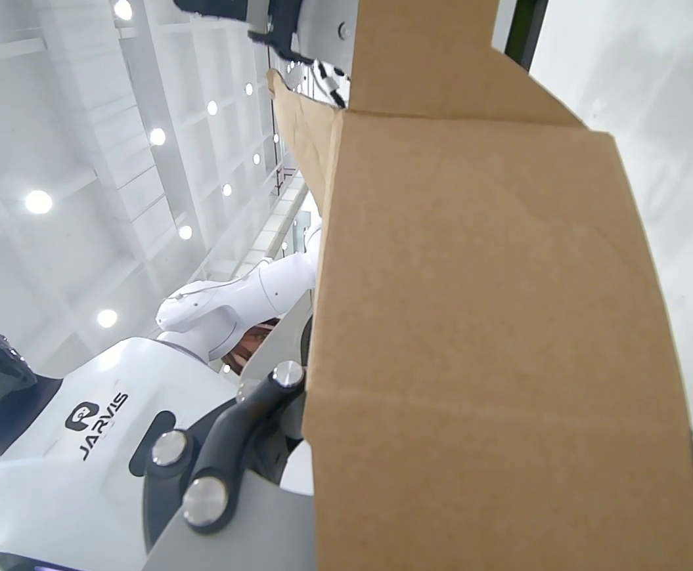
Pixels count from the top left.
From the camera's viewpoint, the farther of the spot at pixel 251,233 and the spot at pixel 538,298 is the spot at pixel 251,233.
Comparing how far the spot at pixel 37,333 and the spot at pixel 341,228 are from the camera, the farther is the spot at pixel 37,333.
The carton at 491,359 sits 6 cm from the camera.
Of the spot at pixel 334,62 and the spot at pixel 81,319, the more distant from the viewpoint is the spot at pixel 81,319.
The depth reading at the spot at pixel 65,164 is 325 cm.
